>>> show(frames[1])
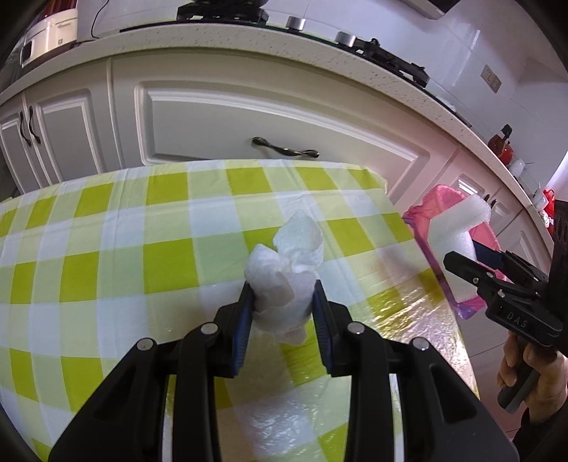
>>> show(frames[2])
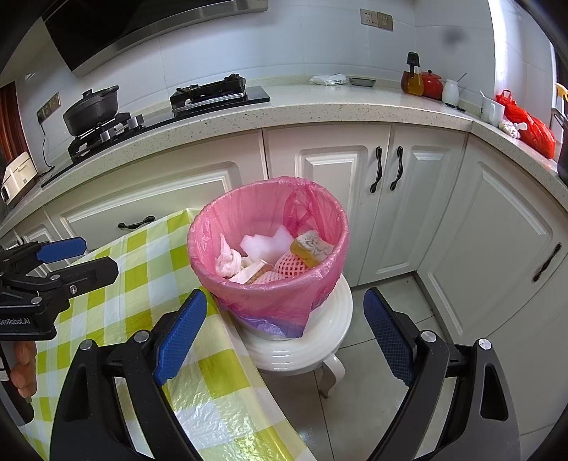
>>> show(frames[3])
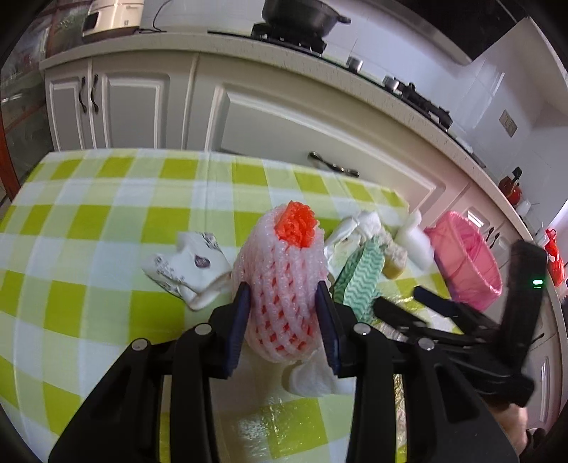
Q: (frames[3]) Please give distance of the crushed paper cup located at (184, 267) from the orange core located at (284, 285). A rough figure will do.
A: 10 cm
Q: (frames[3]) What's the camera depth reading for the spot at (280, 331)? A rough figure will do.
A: 11 cm
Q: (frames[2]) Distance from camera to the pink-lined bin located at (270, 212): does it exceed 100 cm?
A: no
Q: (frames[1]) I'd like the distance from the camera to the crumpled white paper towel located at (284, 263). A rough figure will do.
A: 11 cm
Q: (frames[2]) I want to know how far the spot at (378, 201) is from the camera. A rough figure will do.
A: 57 cm
